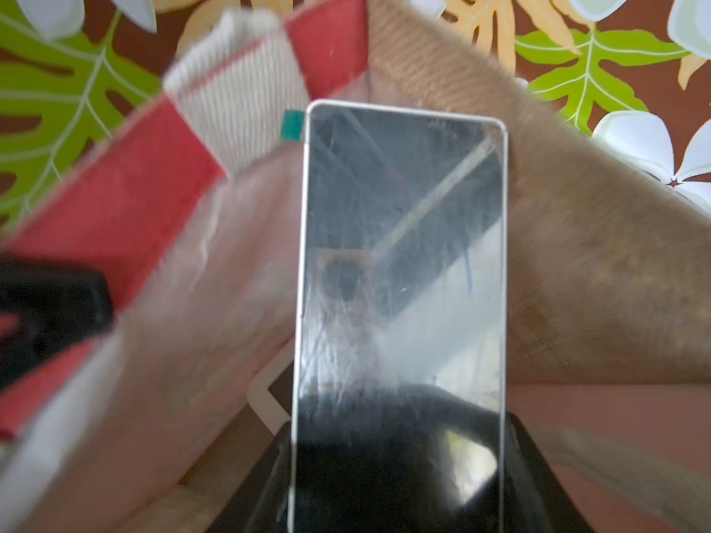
Of the spot at pixel (211, 190) and the spot at pixel (113, 105), the camera is closer to the spot at pixel (211, 190).
The distance from the camera to the spot at pixel (264, 495) is 65 mm.
The camera is separated from the spot at pixel (502, 334) by 82 mm.
The distance of the spot at pixel (386, 123) from the spot at pixel (113, 105) is about 384 mm.
The estimated distance from the spot at pixel (264, 495) to the spot at pixel (430, 239) is 67 mm.
